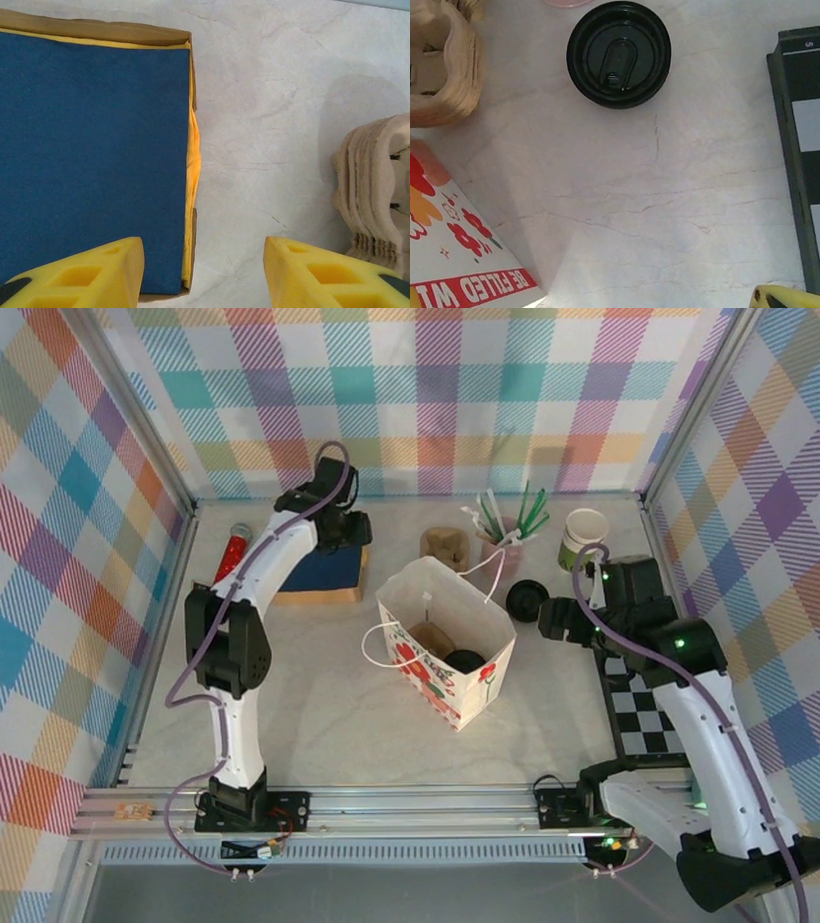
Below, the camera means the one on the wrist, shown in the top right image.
How far is the loose black lid seen at x=618, y=54 located from pixel x=468, y=105, in meters? A rough figure will do. Digits only. 0.14
Give me the depth of pixel x=468, y=259. Measure in meters. A rough figure will do. Digits only. 0.26
Say the depth of the loose black lid seen at x=618, y=54. Measure in meters. A rough figure will do. Digits only. 0.35
Work out how far pixel x=596, y=89 is from the camera's viewpoint. Measure in meters. A rough figure will do. Digits only. 0.35
How far back from the lens is pixel x=797, y=149, in meters? A rough figure will do. Digits only. 0.30
